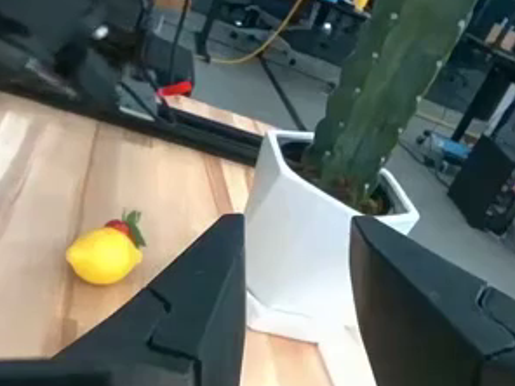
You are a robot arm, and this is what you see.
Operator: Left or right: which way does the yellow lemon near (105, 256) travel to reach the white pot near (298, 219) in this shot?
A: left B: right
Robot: B
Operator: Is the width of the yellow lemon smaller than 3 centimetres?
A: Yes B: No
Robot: B
